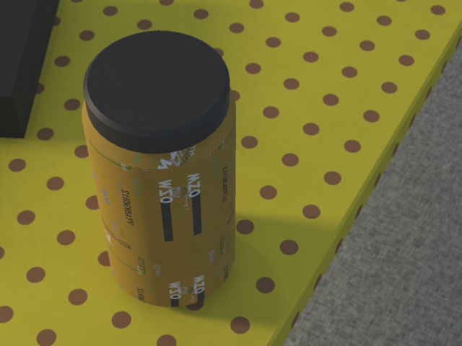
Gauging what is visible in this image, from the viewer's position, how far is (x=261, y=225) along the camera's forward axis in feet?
1.735

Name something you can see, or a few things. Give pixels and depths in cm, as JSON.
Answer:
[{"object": "jar", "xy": [163, 164], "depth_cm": 39.3}]

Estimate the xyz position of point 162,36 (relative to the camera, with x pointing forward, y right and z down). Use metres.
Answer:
(0.415, -0.032, -0.063)

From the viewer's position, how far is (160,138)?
15.03 inches

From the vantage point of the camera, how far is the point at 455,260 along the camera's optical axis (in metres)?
1.379

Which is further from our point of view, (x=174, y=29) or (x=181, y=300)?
(x=174, y=29)

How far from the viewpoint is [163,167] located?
0.393 m

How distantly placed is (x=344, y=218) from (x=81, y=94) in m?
0.191

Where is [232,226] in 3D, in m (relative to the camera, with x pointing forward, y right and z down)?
(0.473, 0.001, 0.028)

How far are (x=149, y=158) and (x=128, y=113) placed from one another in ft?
0.071

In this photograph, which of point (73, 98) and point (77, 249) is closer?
point (77, 249)

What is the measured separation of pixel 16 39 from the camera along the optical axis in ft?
1.860

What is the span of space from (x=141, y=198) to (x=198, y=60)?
68mm

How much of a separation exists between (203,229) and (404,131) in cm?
20.9

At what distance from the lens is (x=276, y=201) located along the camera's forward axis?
1.770 feet

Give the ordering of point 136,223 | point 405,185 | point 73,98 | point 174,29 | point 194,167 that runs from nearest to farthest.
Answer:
point 194,167 → point 136,223 → point 73,98 → point 174,29 → point 405,185

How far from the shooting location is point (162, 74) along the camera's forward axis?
15.76 inches

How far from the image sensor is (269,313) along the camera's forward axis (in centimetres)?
49.3
